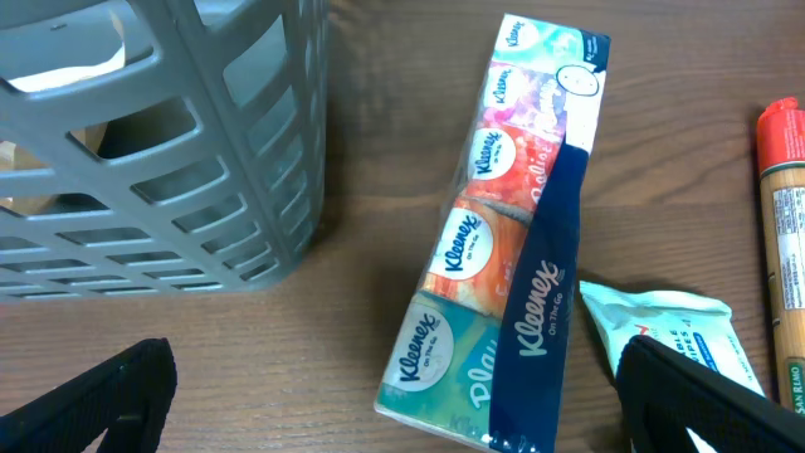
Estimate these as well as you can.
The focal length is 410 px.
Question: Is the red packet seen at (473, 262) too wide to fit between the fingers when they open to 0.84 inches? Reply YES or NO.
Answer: YES

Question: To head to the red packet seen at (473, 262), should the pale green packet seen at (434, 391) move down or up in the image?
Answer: up

